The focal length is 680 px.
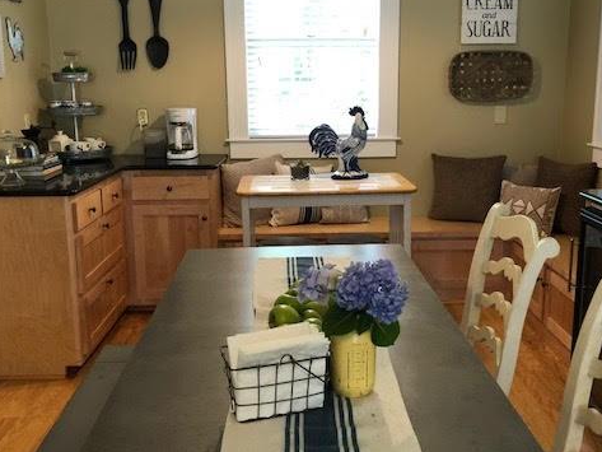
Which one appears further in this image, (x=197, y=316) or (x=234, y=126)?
(x=234, y=126)

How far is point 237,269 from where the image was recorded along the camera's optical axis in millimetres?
2092

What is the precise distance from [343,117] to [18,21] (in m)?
1.99

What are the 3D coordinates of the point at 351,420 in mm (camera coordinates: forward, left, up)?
(1177, -89, -337)

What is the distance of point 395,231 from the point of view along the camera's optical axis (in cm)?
378

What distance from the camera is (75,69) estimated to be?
400 cm

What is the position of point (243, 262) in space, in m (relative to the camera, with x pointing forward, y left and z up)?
(2.16, 0.18, -0.12)

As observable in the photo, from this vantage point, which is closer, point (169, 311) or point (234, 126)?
point (169, 311)

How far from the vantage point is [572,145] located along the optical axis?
4213mm

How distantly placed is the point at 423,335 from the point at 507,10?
3274 millimetres

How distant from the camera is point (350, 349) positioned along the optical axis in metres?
1.22

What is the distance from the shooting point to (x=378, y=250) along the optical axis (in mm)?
2301

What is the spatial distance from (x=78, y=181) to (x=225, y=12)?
5.13 ft

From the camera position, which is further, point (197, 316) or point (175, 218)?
point (175, 218)

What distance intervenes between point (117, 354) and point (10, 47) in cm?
222

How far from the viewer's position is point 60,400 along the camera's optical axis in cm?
303

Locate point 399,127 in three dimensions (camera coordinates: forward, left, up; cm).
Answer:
(439, -64, 64)

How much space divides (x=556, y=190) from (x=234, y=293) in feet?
8.51

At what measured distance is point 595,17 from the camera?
12.7 feet

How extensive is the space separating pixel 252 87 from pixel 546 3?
1.95 metres

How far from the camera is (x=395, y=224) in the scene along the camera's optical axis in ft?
12.4
